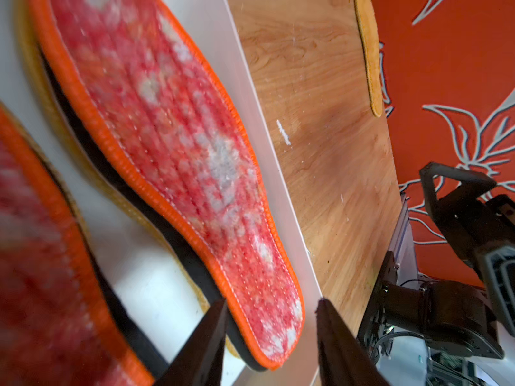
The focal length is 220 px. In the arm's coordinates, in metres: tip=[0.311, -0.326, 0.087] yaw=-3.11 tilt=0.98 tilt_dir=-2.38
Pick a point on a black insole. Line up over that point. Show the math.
Black insole: pixel (191, 261)
Where the gripper would land: (218, 289)
Gap right in the image ≈ -0.015 m
Gap up in the image ≈ 0.015 m
Image right, in the arm's axes = (cos(yaw), sin(yaw)) = (cos(-3.11), sin(-3.11)) = (-1.000, -0.032)
Image up, in the arm's axes = (-sin(yaw), cos(yaw)) = (0.032, -1.000)
Move = gap right × image right + gap up × image up = -0.015 × (-1.000, -0.032) + 0.015 × (0.032, -1.000) = (0.015, -0.015) m
Goal = tip + move = (0.311, -0.326) + (0.015, -0.015) = (0.326, -0.341) m
Length of the move = √(0.015² + (-0.015)²) = 0.021 m
Lined up before moving (within 0.02 m)? 0.021 ≥ 0.02, so no
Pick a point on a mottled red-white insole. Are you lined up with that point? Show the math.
Mottled red-white insole: pixel (154, 94)
Where the gripper would land: (218, 289)
Gap right in the image ≈ -0.040 m
Gap up in the image ≈ 0.090 m
Image right, in the arm's axes = (cos(yaw), sin(yaw)) = (cos(-3.11), sin(-3.11)) = (-1.000, -0.032)
Image up, in the arm's axes = (-sin(yaw), cos(yaw)) = (0.032, -1.000)
Move = gap right × image right + gap up × image up = -0.040 × (-1.000, -0.032) + 0.090 × (0.032, -1.000) = (0.043, -0.089) m
Goal = tip + move = (0.311, -0.326) + (0.043, -0.089) = (0.354, -0.415) m
Length of the move = √(0.043² + (-0.089)²) = 0.099 m
Lined up (within 0.02 m)? 0.099 ≥ 0.02, so no
